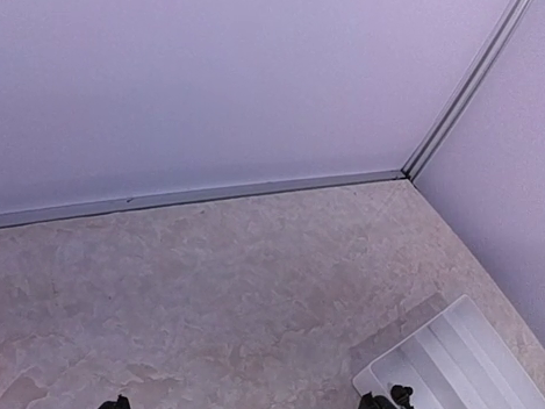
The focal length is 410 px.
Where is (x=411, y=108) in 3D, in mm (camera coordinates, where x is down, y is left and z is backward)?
(-184, -270, -748)

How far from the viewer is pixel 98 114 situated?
412 millimetres

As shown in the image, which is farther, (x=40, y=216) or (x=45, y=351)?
(x=40, y=216)

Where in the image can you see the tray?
(471, 361)

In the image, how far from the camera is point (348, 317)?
0.50m

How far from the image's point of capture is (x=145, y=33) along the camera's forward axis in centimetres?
37.5

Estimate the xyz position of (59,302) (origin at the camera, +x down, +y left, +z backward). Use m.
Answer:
(0.096, 0.208, -0.358)

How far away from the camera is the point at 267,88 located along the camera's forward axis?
523mm

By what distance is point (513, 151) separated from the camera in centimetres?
73.2

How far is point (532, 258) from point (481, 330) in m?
0.28

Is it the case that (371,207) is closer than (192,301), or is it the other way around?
(192,301)

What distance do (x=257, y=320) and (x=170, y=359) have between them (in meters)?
0.11

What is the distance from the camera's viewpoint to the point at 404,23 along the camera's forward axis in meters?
0.56

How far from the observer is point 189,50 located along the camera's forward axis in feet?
1.37

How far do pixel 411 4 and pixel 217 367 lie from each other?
1.800 ft

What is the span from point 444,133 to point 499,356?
491 millimetres

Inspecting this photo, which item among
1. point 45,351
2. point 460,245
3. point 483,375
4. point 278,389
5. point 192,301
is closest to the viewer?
point 45,351

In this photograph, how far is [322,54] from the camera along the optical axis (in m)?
0.53
